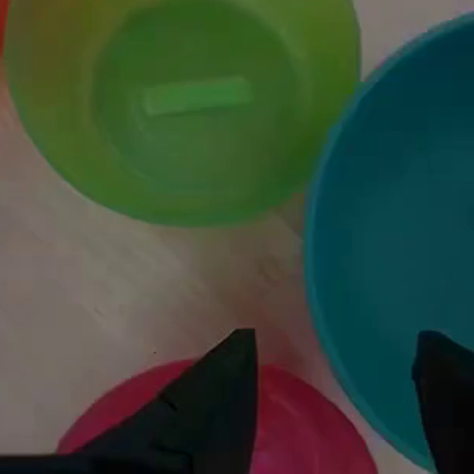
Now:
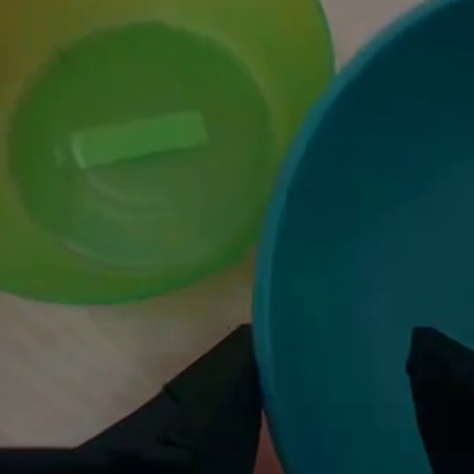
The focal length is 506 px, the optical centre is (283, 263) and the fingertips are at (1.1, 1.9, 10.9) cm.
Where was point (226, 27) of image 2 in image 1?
[270, 7]
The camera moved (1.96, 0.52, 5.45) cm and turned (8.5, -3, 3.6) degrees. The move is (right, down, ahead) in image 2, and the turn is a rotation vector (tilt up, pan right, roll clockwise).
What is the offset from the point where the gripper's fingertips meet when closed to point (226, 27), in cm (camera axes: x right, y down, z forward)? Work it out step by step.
In image 1: (270, 7)
Lens distortion: small
Without the rotation = (270, 7) rotated by (-8.5, 3, -3.6) degrees = (284, 96)
Disparity in y = 96 - 27 = 69 px
Pixels from centre = 96 - 263 = -167 px
Depth = (focal length * move down - pixels from centre * move ahead) / disparity = (506 * 0.52 - (-167) * 5.45) / 69 = (263.12 - (-910.15)) / 69 = 1173.27 / 69 = 17.0 cm
Right of the camera = (x - centre x) * depth / focal length = (226 - 283) * 17.0 / 506 = -1.9 cm
Down from the camera = (y - centre y) * depth / focal length = (27 - 263) * 17.0 / 506 = -7.9 cm
Offset = (right, down, depth) - fingertips = (-1.9, -7.9, 17.0) - (1.1, 1.9, 10.9) = (-3.0, -9.8, 6.1) cm
Is that point where the fingertips would close? no
